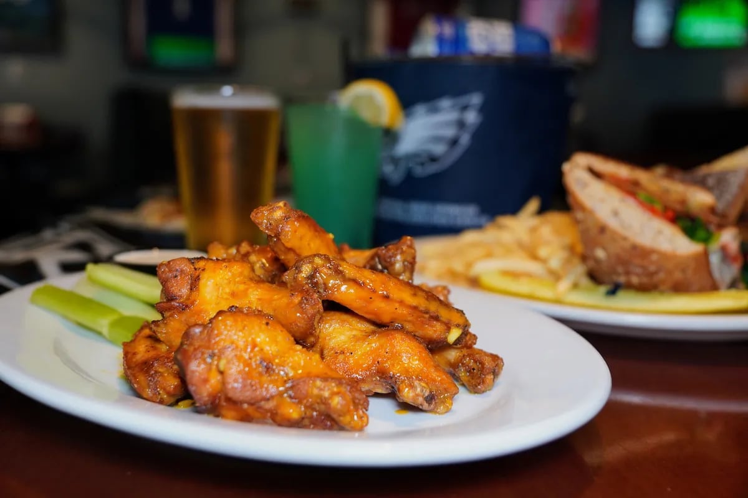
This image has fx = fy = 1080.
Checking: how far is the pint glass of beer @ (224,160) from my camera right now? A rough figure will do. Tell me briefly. 942 millimeters from the camera.
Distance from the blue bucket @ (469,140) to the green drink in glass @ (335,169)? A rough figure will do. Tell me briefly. About 121 millimeters, straight-line.
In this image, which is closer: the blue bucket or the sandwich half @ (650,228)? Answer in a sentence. The sandwich half is closer to the camera.
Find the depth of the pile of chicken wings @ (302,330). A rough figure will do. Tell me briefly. 584 millimeters or so.
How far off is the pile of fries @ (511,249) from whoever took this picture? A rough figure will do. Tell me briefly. 866 millimeters or so.
